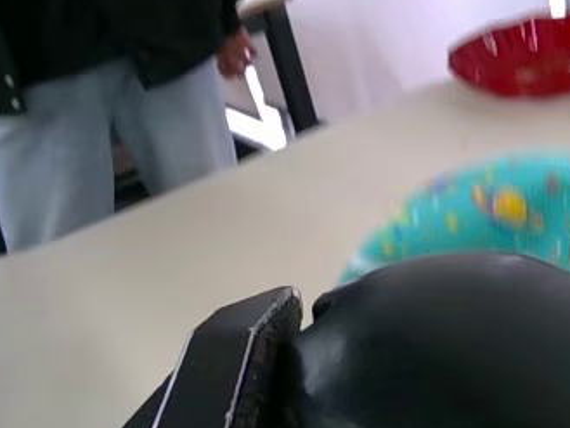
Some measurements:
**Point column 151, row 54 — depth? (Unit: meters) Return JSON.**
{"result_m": 1.032}

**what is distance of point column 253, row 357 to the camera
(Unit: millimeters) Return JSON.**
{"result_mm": 74}

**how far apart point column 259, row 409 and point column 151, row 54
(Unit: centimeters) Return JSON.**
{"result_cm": 100.9}

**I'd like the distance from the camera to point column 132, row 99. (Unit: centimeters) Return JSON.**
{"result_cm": 108.4}

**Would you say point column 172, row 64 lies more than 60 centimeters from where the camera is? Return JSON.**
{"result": true}

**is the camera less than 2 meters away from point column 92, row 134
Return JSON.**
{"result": true}

